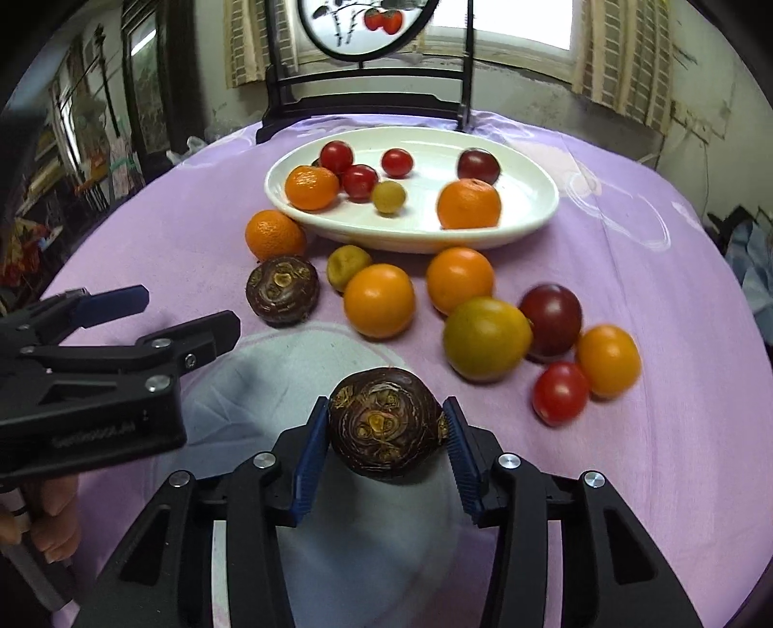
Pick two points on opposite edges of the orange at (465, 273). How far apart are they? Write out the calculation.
Real size ≈ 3.6 cm
Opposite edges: (427, 290), (490, 263)
Size in pixels = sqrt((490 - 427)^2 + (290 - 263)^2) = 69 px
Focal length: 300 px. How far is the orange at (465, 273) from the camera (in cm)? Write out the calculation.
Distance = focal length * real size / size in pixels = 300 * 3.6 / 69 = 15.7 cm
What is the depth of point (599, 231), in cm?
21.3
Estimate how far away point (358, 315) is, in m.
0.141
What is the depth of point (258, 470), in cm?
7.0
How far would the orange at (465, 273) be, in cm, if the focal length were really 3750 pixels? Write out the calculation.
Distance = focal length * real size / size in pixels = 3750 * 3.6 / 69 = 195.7 cm
